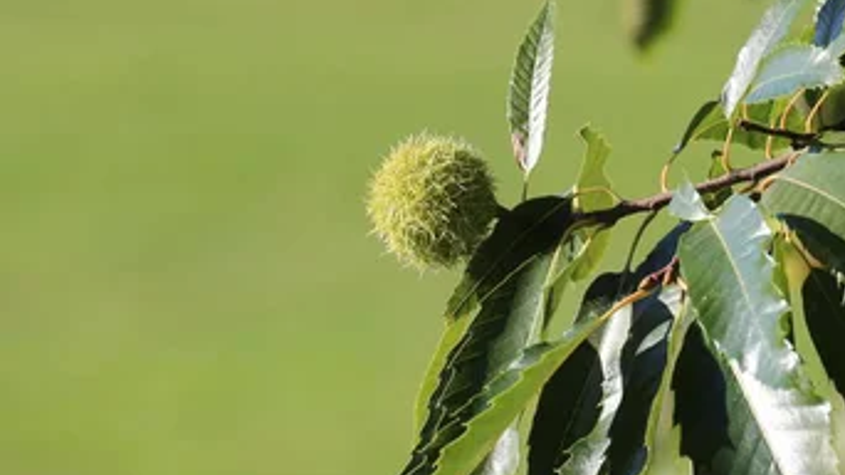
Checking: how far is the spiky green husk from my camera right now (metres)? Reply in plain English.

The depth is 1.217 meters.

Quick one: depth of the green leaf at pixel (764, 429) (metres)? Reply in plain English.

Close to 1.096 meters.

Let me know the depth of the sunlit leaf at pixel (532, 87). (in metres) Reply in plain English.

1.240 meters from the camera.

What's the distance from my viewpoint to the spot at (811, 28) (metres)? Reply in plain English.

It's 1.172 meters away.

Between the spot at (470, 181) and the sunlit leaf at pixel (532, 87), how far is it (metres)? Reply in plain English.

That's roughly 0.049 meters.

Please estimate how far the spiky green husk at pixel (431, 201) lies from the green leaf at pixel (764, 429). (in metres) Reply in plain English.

The distance is about 0.199 meters.

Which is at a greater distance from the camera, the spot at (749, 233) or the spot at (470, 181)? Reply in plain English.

The spot at (470, 181), by depth.

